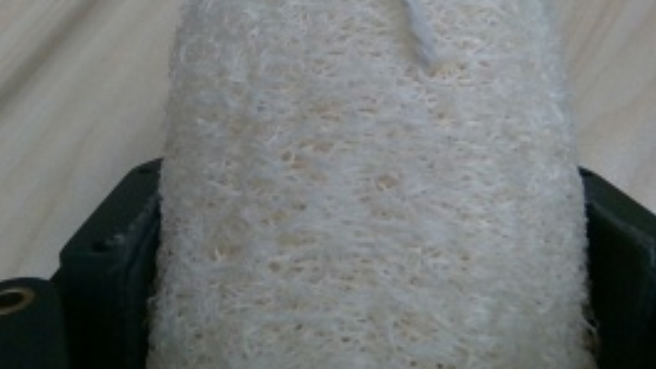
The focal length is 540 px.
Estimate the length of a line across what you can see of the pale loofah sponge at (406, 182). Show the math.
Actual size ≈ 4.8 cm
Edges: (162, 182), (580, 182)
Apparent size = 580 - 162 = 418 px
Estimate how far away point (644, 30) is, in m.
0.152
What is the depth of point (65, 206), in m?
0.140
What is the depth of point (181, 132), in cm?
6.1
